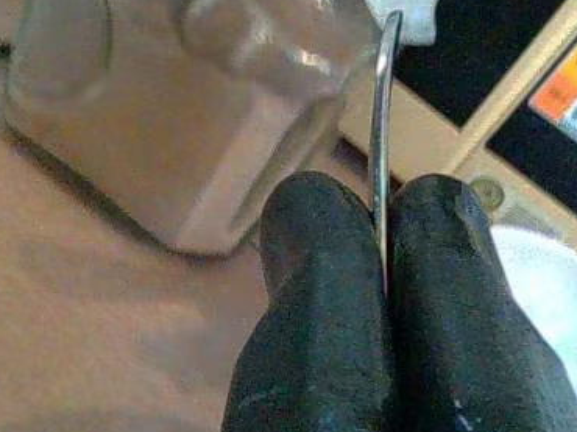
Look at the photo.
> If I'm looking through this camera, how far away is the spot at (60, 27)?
The spot at (60, 27) sits about 21.6 centimeters away.
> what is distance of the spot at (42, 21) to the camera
That's 21.9 centimeters.
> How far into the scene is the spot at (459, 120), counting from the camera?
The depth is 31.4 centimeters.
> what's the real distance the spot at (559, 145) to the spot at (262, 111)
I get 17.1 centimeters.
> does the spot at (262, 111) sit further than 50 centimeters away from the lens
No
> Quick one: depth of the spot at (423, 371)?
It's about 6.3 centimeters away.
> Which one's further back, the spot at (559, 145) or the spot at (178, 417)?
Farther: the spot at (559, 145)
